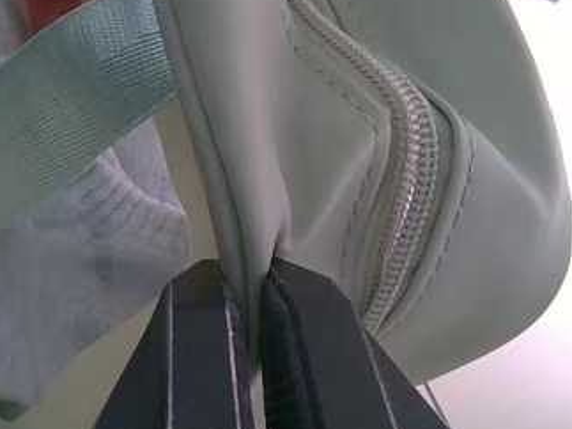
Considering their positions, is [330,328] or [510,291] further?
[510,291]

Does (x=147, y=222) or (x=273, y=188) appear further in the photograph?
(x=147, y=222)

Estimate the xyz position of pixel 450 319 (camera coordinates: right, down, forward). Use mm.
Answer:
(29, 19, 131)

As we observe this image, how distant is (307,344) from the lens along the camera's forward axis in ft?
0.239

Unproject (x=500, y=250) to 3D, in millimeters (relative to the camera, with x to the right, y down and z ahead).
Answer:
(37, 6, 128)

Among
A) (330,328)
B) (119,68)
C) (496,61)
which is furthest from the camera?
(496,61)

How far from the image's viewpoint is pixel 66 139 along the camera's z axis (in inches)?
4.59

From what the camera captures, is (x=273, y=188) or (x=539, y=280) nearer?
(x=273, y=188)

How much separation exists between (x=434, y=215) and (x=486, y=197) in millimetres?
11

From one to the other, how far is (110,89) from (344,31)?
47mm

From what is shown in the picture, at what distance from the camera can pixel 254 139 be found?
0.094m

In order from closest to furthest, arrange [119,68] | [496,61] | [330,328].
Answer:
1. [330,328]
2. [119,68]
3. [496,61]

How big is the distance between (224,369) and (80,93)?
0.197ft

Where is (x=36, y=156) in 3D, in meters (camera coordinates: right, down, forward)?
(-0.046, -0.011, 0.124)

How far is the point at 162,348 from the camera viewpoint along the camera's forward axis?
0.233 feet

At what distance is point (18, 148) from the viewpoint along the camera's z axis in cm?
12.3

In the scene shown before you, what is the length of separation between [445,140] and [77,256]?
10.1cm

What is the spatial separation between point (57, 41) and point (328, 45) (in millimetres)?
44

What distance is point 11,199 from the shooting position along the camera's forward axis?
0.135 metres

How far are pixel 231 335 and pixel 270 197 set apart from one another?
2.4 cm

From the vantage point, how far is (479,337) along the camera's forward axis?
14.2 cm

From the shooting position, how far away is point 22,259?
177mm

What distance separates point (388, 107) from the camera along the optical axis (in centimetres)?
11.4
